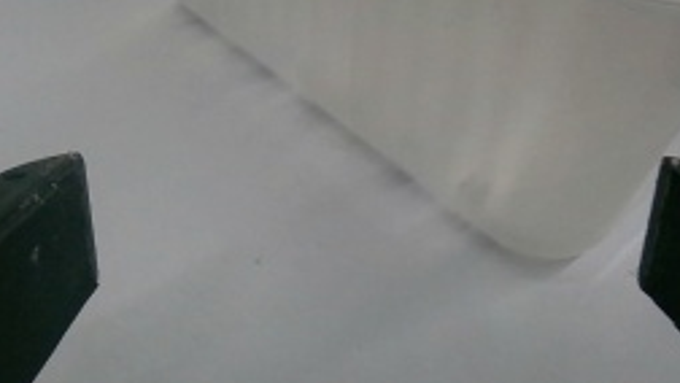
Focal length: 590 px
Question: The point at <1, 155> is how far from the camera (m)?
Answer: 0.212 m

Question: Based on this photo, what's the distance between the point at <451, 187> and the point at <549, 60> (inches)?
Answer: 2.6 in

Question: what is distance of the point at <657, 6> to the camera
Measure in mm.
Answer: 111 mm

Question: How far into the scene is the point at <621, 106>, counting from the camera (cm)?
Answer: 13.1 cm

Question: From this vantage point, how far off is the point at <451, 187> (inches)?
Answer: 7.6 in

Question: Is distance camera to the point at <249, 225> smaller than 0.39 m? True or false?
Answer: true

